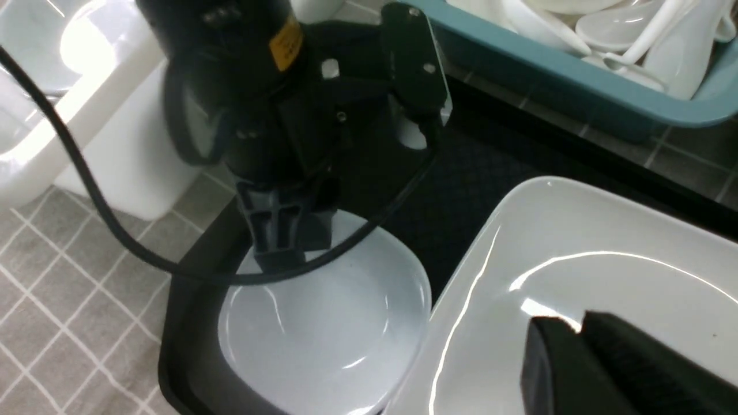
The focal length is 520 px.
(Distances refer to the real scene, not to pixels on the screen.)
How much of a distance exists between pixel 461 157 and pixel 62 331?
1.057 feet

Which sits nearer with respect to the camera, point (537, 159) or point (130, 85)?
point (130, 85)

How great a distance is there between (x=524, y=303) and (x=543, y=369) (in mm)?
254

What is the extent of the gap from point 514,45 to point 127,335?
0.328 metres

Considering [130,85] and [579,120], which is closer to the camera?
[130,85]

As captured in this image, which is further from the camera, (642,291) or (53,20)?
(53,20)

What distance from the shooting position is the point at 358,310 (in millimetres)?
341

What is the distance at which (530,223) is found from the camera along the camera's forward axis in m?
0.347

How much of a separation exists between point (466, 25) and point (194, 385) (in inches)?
11.55

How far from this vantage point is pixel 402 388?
0.328m

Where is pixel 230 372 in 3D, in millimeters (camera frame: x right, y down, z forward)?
(-100, 105, 354)

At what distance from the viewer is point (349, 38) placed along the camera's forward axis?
0.236 meters

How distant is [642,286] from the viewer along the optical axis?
32.5cm

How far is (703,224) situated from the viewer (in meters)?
0.334

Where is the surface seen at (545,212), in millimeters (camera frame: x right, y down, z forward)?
(109, -3, 346)

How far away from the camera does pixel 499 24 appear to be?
0.324m

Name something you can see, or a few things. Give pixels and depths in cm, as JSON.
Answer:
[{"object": "plate", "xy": [577, 259], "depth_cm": 33.8}]

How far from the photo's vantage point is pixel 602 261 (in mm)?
334
